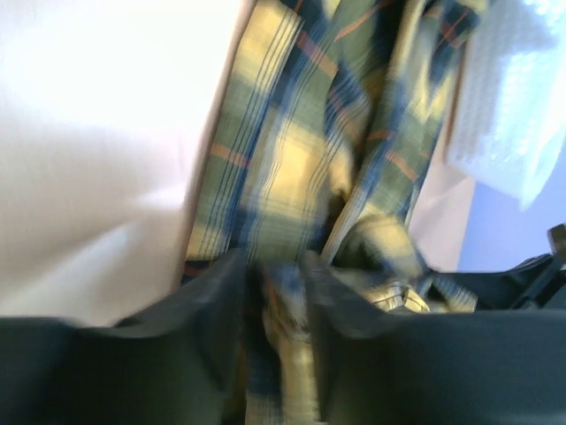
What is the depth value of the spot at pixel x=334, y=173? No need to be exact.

24 centimeters

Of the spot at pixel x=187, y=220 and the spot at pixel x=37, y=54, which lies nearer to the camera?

The spot at pixel x=37, y=54

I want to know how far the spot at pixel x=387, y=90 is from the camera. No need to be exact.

24 centimeters

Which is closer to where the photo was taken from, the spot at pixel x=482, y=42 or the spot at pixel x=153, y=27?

The spot at pixel x=153, y=27

